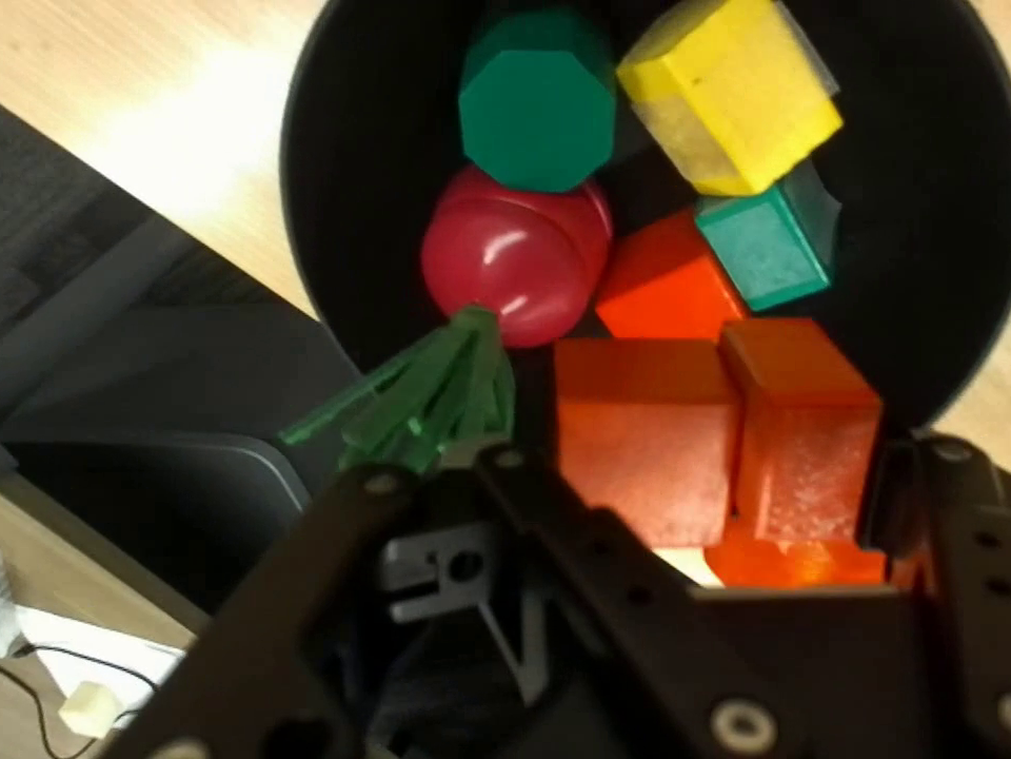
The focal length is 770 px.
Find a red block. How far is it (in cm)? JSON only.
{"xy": [646, 407], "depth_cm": 13.8}
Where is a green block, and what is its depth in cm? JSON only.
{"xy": [538, 80], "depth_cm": 18.7}
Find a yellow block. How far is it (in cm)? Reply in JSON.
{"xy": [734, 109], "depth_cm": 17.9}
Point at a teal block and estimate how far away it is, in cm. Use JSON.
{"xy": [767, 230], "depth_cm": 19.7}
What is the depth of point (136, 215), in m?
1.405
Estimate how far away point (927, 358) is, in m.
0.185
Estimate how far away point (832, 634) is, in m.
0.088
